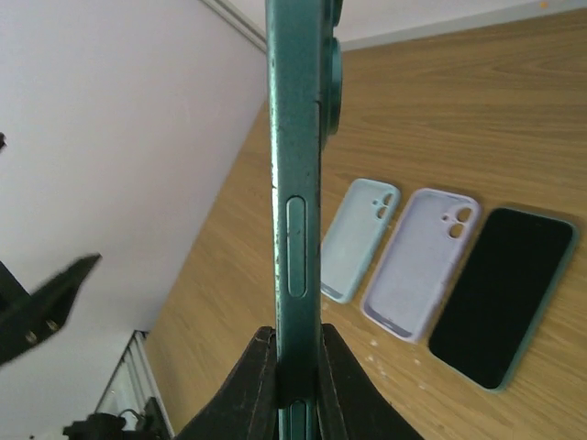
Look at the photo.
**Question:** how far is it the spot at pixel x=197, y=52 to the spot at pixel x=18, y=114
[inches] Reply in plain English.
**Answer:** Just about 13.5 inches.

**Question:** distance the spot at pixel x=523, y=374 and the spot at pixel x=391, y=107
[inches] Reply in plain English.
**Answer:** 13.7 inches or so.

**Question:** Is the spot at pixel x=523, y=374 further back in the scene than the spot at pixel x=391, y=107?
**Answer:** nope

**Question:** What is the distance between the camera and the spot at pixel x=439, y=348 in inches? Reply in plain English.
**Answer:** Somewhere near 12.4 inches.

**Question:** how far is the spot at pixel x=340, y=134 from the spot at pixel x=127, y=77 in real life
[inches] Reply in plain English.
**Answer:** I'd say 17.3 inches.

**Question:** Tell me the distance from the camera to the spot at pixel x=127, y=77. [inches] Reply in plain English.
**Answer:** Looks like 26.9 inches.

